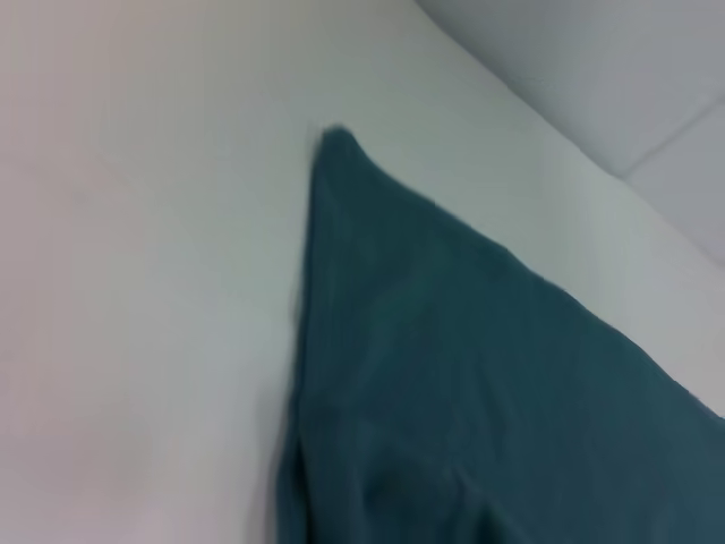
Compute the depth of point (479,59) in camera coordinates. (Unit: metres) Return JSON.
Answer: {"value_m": 0.794}
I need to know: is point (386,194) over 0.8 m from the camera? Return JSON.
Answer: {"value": false}
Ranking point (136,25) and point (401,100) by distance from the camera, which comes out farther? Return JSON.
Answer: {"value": "point (401,100)"}
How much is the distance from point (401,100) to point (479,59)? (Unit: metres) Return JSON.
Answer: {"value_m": 0.261}
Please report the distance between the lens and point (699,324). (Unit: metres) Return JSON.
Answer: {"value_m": 0.781}
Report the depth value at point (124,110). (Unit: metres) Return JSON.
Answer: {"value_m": 0.334}
